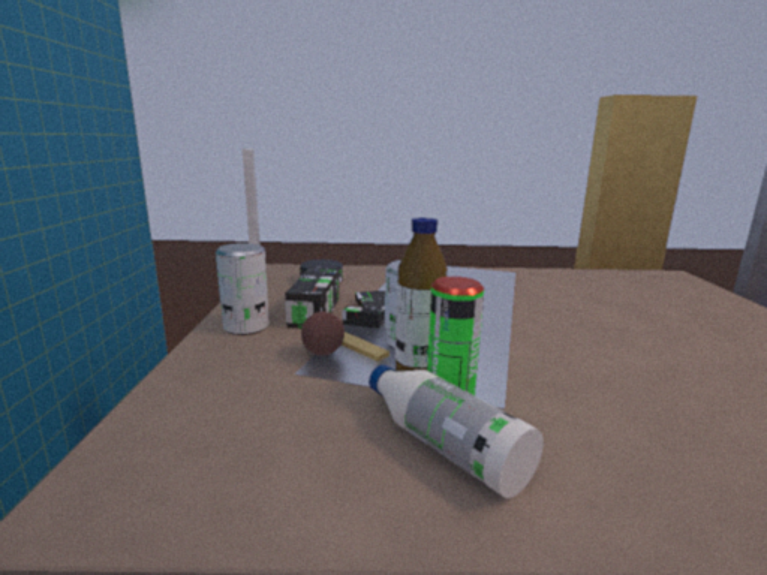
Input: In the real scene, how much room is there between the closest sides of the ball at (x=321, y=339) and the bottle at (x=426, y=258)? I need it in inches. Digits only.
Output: 2.8
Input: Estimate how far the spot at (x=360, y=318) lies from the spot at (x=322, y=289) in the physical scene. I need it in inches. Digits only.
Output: 2.8
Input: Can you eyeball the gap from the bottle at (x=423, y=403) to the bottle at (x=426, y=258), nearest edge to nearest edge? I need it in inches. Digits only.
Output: 1.9
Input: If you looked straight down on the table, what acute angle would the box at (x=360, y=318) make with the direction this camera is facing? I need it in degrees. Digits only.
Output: 75
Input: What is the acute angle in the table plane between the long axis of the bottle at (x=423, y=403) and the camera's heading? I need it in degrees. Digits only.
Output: 40
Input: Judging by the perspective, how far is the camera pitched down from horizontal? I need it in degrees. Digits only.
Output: 18
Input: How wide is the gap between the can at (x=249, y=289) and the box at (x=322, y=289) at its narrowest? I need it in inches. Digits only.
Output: 1.1
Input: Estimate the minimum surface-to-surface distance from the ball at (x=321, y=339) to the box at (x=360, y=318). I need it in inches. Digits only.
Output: 2.9
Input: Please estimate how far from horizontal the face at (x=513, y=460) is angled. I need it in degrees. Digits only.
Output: 89
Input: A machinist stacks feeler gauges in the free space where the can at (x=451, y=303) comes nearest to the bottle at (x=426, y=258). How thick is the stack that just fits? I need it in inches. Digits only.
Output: 0.9
